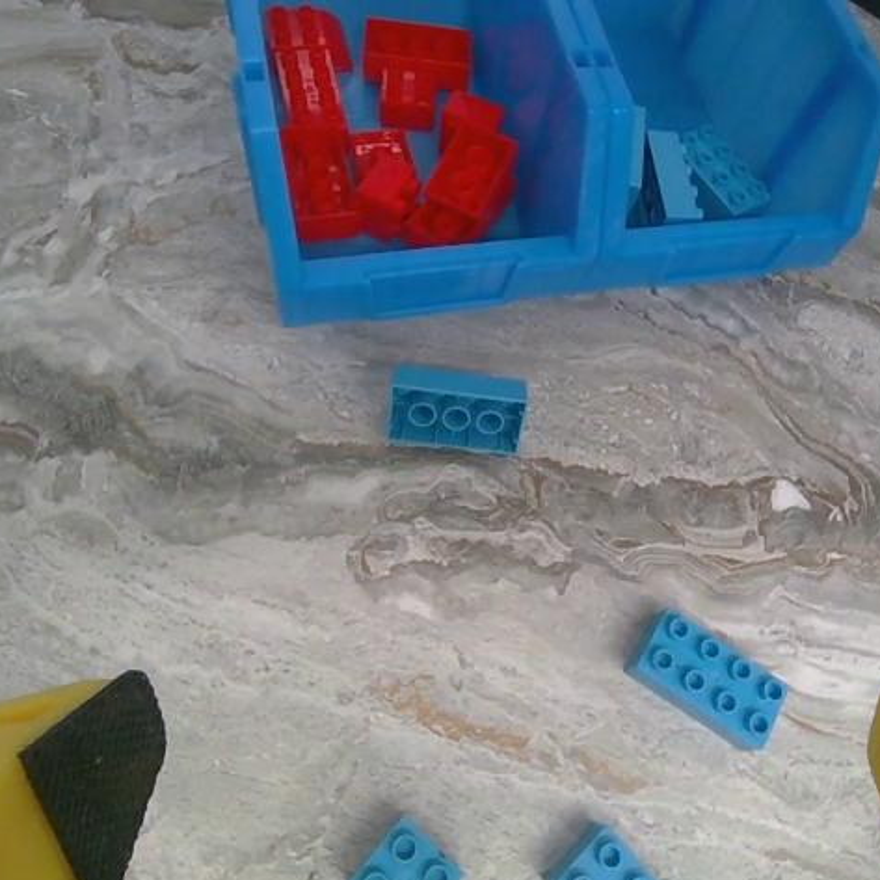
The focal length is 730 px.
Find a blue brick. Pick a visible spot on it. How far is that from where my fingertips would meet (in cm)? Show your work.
Where the fingertips would meet: pixel (508, 722), depth ≈ 9.3 cm
Blue brick: pixel (685, 665), depth ≈ 31.9 cm
Forward = object depth - fingertip depth = 31.9 - 9.3 = 22.6 cm
Right of the fingertips ≈ 8.1 cm
Down from the fingertips ≈ 6.0 cm
Distance = sqrt(forward^2 + right^2 + down^2) = sqrt(22.6^2 + 8.1^2 + 6.0^2) = 24.7 cm
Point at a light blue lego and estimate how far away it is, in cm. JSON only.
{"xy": [408, 864], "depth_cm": 27.1}
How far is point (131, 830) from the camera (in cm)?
8.8
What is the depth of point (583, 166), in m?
0.327
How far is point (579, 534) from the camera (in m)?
0.355
